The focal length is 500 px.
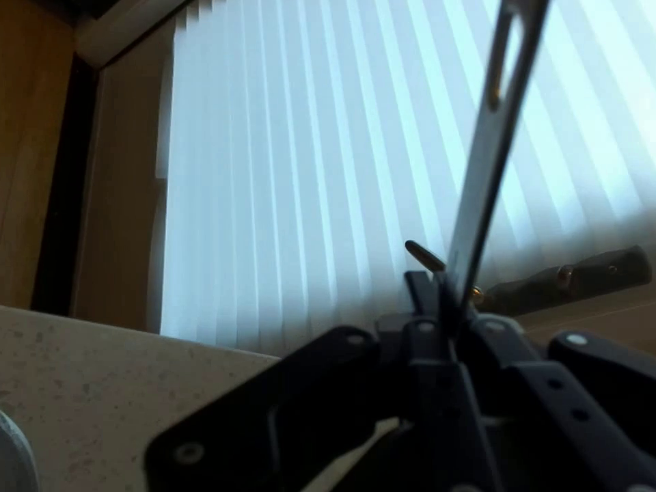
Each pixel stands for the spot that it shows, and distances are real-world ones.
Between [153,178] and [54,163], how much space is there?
32.0 centimetres

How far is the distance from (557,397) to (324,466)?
0.052 metres

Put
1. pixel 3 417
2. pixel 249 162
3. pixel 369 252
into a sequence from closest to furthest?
1. pixel 3 417
2. pixel 369 252
3. pixel 249 162

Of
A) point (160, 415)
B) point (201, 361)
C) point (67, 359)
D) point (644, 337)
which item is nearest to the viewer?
point (67, 359)

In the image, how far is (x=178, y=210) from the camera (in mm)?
970

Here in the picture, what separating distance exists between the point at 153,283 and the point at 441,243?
0.565 m

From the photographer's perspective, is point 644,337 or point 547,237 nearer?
point 644,337

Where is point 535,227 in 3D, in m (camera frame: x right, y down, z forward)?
(0.236, -0.021, 0.564)

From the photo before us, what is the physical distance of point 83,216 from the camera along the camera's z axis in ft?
3.919

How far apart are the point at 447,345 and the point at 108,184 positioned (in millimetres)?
1204

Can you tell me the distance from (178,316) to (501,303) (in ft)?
1.815

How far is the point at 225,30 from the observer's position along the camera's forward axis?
3.570ft

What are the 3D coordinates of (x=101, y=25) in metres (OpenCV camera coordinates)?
(-0.596, -0.581, 1.333)

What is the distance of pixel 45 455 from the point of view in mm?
173

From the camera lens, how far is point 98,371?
0.198m

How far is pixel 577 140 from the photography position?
567 mm

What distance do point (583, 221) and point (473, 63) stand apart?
28.0 centimetres

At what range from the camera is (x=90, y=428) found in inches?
7.41

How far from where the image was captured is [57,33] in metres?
1.351

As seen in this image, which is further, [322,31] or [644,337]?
[322,31]

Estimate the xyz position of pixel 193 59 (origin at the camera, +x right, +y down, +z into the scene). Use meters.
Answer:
(-0.298, -0.415, 1.122)

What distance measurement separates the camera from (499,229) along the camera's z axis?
589mm

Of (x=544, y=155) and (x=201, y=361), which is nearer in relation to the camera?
(x=201, y=361)
